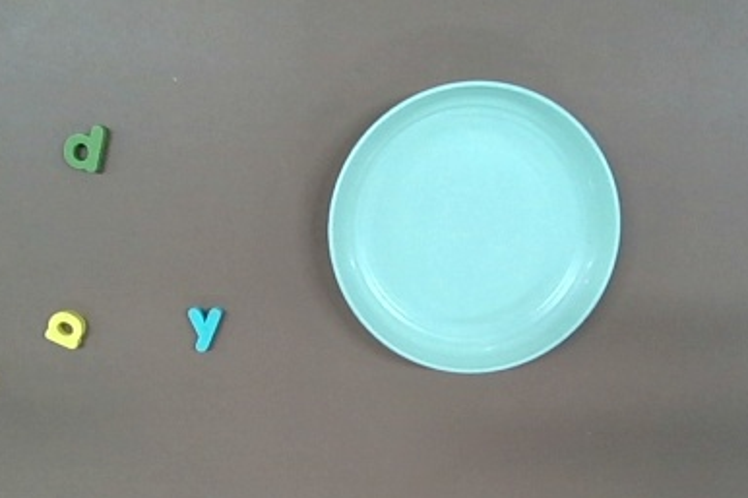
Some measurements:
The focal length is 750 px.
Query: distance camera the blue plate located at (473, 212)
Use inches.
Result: Approx. 20.8 inches
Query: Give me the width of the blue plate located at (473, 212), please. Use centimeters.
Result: Approx. 19.8 centimeters
